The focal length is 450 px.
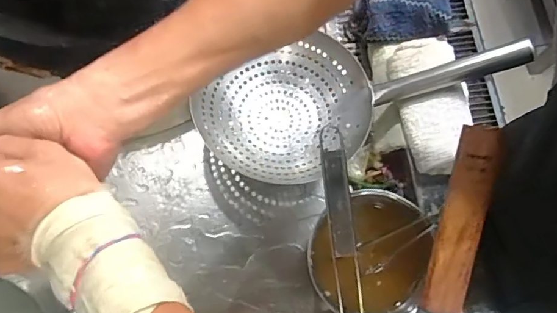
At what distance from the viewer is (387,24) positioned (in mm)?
643

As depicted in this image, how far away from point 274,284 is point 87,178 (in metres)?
0.364

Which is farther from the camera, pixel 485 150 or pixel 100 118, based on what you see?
pixel 485 150

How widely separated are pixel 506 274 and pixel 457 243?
0.457 ft

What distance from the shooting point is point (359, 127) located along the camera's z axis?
60.1 cm

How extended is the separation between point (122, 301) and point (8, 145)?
0.486 feet

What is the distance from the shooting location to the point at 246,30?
0.358m

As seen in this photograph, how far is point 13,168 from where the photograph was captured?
1.006 feet

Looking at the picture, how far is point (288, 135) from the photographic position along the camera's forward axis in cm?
64.8

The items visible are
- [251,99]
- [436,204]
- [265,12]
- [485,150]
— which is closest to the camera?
[265,12]

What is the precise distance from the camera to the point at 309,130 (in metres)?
0.653

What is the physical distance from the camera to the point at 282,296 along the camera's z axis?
623 mm

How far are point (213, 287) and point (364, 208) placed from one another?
233 millimetres

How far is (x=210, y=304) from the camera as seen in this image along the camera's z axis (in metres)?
0.613

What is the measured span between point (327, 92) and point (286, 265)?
257 mm

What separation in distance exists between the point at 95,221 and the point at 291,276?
1.238 feet

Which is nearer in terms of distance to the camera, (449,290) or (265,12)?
(265,12)

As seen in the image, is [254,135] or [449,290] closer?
[449,290]

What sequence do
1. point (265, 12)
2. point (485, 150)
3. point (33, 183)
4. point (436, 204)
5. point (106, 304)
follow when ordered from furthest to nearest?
1. point (436, 204)
2. point (485, 150)
3. point (265, 12)
4. point (33, 183)
5. point (106, 304)

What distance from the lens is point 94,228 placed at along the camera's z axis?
302 mm

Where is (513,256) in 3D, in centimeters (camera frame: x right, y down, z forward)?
(25.7, 11.0, 49.0)

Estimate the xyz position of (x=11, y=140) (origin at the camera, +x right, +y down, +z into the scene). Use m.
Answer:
(-0.195, -0.012, 0.334)

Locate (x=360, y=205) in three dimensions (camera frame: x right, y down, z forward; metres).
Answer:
(0.112, 0.067, 0.610)
